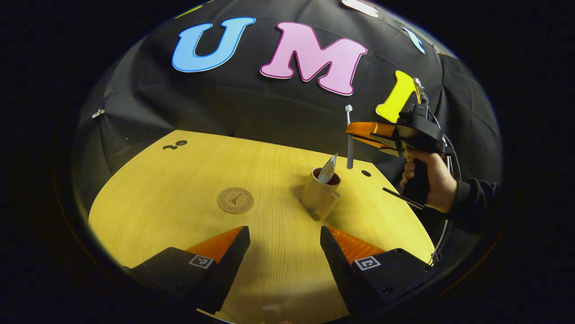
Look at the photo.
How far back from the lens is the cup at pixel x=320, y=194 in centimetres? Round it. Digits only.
32
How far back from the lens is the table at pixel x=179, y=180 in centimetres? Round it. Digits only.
33
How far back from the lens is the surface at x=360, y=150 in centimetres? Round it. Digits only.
65
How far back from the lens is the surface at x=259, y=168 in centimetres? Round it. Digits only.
47
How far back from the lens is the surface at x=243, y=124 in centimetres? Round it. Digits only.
57
